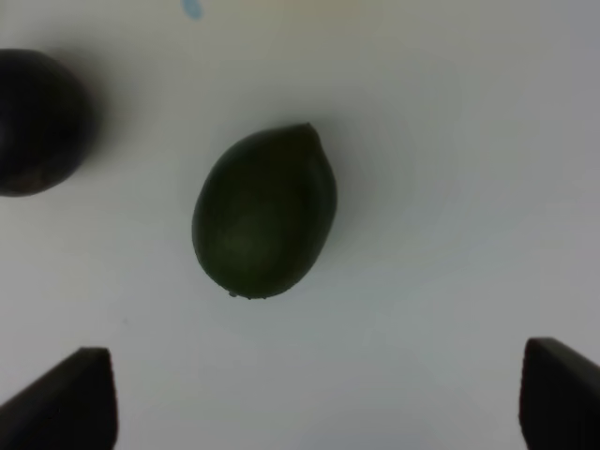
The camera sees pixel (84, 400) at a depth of 10.5cm.
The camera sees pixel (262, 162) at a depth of 23.4cm.
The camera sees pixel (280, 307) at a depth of 29.1cm.
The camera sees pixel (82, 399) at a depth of 10.4cm.
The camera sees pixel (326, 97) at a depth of 27.1cm.
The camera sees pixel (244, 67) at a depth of 27.0cm.
